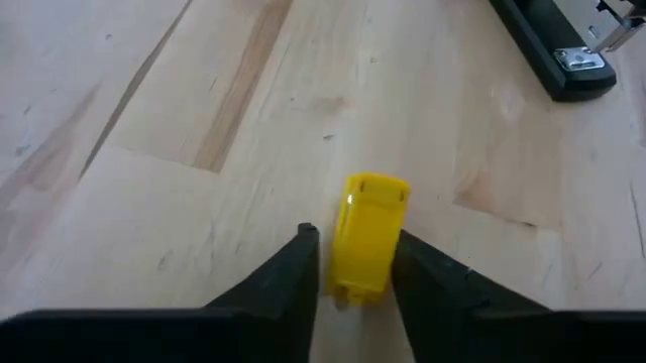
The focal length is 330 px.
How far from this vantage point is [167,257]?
122 millimetres

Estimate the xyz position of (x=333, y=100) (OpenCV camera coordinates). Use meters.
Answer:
(0.004, -0.041, 0.157)

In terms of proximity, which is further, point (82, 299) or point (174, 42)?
point (174, 42)

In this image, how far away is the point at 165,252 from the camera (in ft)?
0.401

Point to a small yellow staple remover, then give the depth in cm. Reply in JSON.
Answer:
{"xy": [368, 218], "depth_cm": 10.3}

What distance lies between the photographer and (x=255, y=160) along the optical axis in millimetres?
141

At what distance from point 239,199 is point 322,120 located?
0.172 ft

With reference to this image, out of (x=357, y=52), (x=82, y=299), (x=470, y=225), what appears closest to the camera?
(x=82, y=299)

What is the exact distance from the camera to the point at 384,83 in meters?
0.165

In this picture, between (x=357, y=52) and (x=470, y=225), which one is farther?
(x=357, y=52)

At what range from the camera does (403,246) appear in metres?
0.093

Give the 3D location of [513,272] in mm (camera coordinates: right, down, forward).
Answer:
(78, 37, 134)

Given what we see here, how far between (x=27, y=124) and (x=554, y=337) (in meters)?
0.183

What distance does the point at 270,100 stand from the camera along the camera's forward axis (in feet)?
0.506

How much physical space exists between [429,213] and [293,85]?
0.287 ft

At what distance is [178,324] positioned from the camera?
35 millimetres

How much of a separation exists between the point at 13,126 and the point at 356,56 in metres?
0.155

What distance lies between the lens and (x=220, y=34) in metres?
0.166
